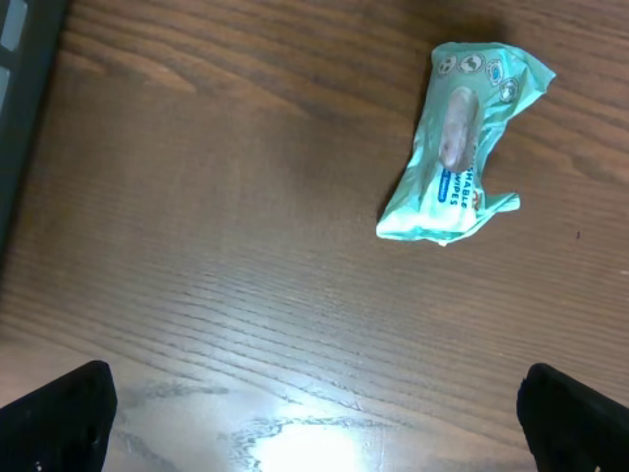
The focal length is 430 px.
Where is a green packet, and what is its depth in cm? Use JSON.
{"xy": [489, 79], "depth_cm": 22.3}
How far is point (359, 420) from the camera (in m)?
0.275
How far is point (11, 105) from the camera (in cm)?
23.1
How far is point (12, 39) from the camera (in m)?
0.217
